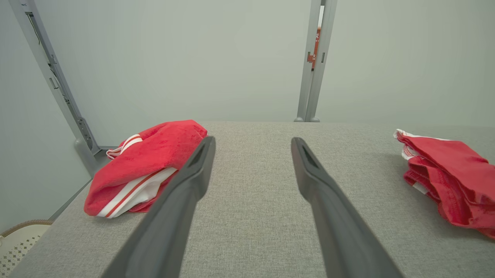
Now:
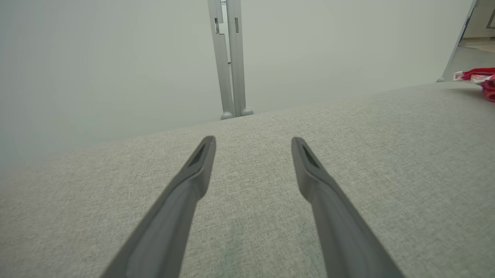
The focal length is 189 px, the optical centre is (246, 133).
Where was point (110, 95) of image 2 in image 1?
[227, 93]
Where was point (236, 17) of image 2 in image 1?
[323, 52]
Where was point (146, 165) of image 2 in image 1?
[272, 136]
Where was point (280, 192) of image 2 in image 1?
[340, 159]
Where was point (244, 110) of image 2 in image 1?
[313, 118]
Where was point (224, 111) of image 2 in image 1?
[297, 116]
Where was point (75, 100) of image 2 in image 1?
[206, 91]
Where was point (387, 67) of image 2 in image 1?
[452, 105]
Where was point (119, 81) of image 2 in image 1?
[235, 85]
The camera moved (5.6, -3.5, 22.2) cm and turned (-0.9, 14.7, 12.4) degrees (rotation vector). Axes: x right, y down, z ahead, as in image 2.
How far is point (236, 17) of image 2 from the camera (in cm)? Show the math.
In image 1: (323, 52)
Lens distortion: small
With the camera's turn undone = (323, 52) rotated by (0.9, -14.7, -12.4) degrees = (253, 44)
Shift in y = 44 - 17 = 27 px
Pixels from centre = 44 - 133 = -89 px
Depth = (focal length * move down - pixels from centre * move ahead) / shift = (189 * (-3.5) - (-89) * 22.2) / 27 = (-661.5 - (-1975.8)) / 27 = 1314.3 / 27 = 48.7 cm
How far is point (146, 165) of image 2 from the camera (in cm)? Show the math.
In image 1: (272, 136)
Lens distortion: small
With the camera's turn undone = (272, 136) rotated by (0.9, -14.7, -12.4) degrees = (223, 133)
Shift in x = 223 - 146 = 77 px
Pixels from centre = 223 - 246 = -23 px
Depth = (focal length * move right - pixels from centre * move ahead) / shift = (189 * 5.6 - (-23) * 22.2) / 77 = (1058.4 - (-510.6)) / 77 = 1569 / 77 = 20.4 cm
